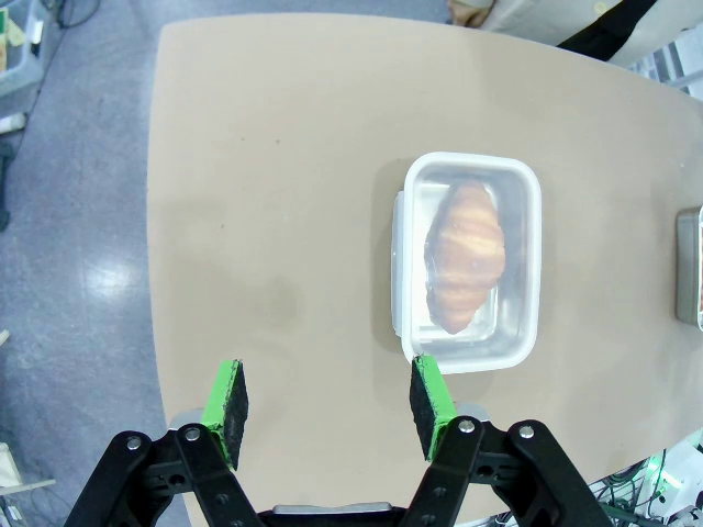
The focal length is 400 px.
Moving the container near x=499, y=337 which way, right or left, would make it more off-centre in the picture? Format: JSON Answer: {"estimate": "right"}
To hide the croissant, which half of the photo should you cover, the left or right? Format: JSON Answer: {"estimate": "right"}
